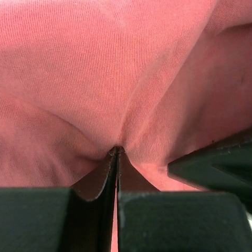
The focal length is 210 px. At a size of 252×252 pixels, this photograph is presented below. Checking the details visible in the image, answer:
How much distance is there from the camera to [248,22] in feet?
0.42

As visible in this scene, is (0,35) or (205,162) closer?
(0,35)

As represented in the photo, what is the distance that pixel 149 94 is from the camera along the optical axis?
4.93 inches

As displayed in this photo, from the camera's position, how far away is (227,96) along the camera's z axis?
145 mm

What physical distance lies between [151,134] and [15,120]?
3.34 inches

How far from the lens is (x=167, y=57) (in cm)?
11.6

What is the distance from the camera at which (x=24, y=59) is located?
3.81 inches

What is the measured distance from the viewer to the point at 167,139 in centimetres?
14.2

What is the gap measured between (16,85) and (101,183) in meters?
0.07

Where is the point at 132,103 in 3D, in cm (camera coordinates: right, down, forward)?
(0.4, -1.4, 12.6)

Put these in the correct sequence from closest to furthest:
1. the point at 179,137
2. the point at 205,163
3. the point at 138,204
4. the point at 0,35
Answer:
the point at 138,204 < the point at 0,35 < the point at 205,163 < the point at 179,137

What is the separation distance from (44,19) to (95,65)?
3.0 centimetres

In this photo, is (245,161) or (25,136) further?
(25,136)

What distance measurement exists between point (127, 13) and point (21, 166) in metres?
0.11

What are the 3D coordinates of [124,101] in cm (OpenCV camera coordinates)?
(-0.1, -1.4, 11.7)

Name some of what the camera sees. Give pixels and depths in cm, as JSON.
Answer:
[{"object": "rose fabric", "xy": [113, 78], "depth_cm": 10.9}]

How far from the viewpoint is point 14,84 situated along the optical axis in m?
0.10

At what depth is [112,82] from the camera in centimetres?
10.9
